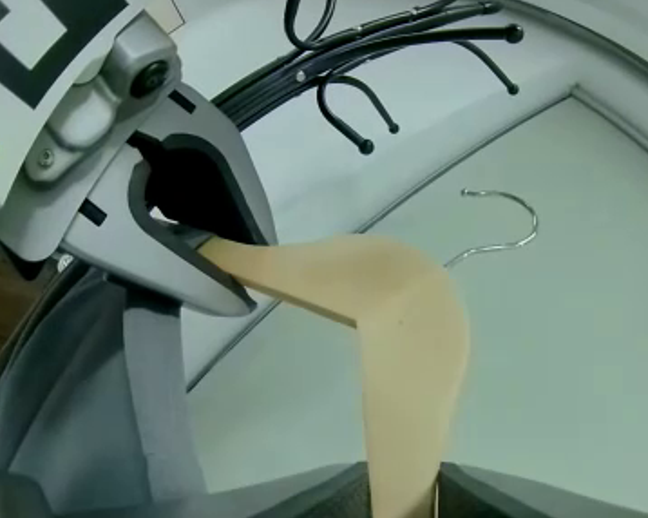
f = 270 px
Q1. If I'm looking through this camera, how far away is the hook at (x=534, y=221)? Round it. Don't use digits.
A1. Sixty-three centimetres

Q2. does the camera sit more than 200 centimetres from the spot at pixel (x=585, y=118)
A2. No

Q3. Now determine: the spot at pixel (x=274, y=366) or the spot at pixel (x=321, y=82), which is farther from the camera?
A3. The spot at pixel (x=274, y=366)

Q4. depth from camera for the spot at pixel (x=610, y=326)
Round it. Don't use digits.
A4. Forty-two centimetres

